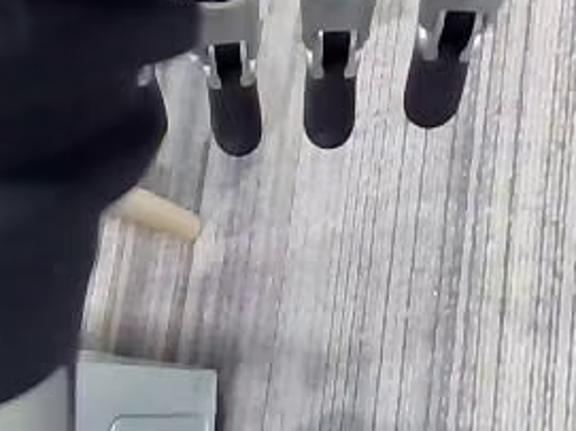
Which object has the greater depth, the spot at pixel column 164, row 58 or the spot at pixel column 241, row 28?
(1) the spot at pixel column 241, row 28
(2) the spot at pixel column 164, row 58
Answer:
(1) the spot at pixel column 241, row 28
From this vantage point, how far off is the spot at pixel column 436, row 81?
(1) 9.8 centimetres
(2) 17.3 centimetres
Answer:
(2) 17.3 centimetres
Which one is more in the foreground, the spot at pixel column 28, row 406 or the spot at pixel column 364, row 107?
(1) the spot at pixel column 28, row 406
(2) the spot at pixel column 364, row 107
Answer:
(1) the spot at pixel column 28, row 406
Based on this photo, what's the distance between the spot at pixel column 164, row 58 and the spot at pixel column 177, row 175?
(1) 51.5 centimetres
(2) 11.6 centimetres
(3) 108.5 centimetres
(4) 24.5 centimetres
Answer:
(1) 51.5 centimetres
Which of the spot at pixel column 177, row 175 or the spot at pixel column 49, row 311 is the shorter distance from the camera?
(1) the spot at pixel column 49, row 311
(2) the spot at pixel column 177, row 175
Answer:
(1) the spot at pixel column 49, row 311
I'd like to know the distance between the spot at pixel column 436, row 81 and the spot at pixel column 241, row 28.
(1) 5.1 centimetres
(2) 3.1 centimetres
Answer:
(1) 5.1 centimetres
